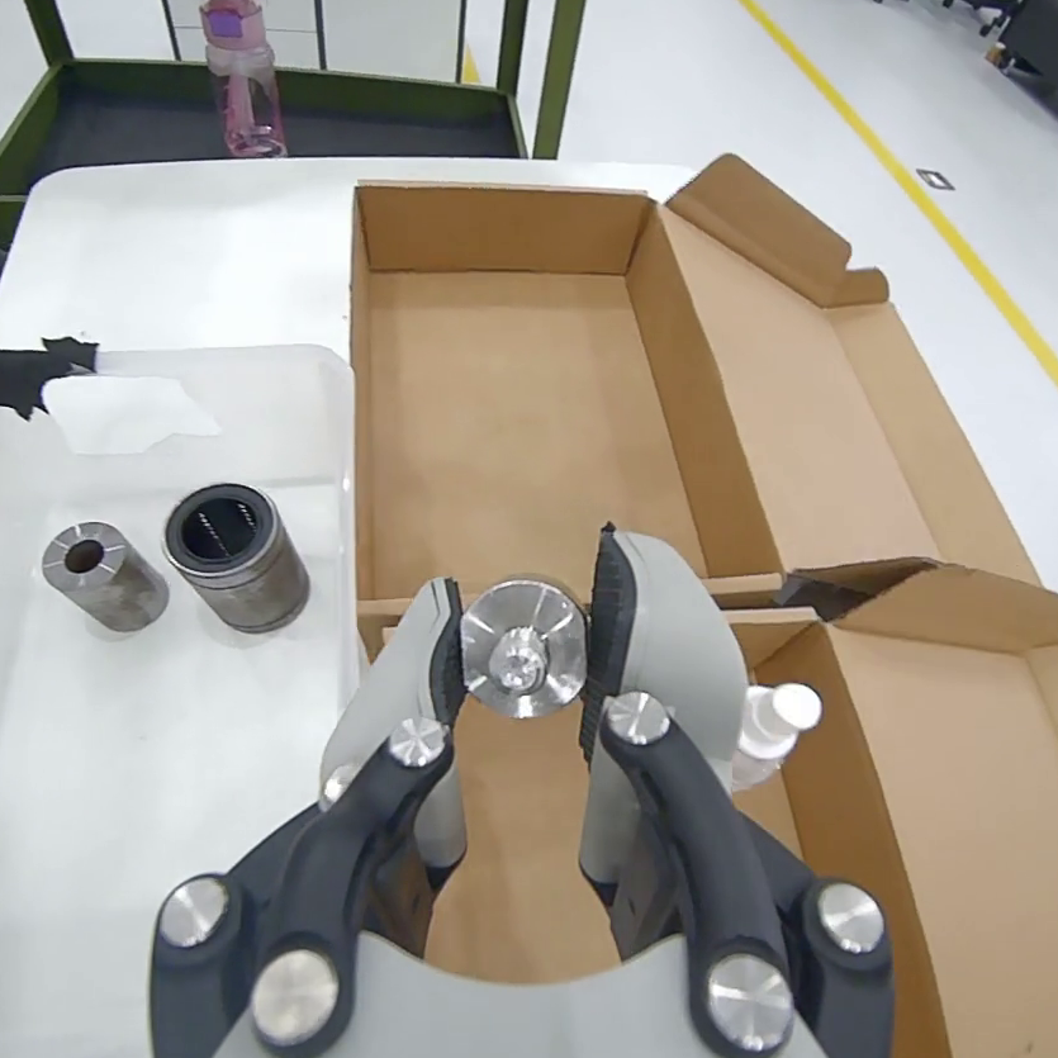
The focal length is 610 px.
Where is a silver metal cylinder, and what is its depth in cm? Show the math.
Position in the image: (89, 563)
Edges: (59, 533), (149, 623)
Size in pixels = sqrt((149 - 59)^2 + (623 - 533)^2) = 127 px
True size ≈ 6.0 cm
Distance from the camera = focal length * true size / size in pixels = 610 * 6.0 / 127 = 28.8 cm
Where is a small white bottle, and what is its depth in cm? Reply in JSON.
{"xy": [776, 716], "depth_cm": 19.8}
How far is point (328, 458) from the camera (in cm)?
35.6
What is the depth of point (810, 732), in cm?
30.8
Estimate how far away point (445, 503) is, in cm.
37.7
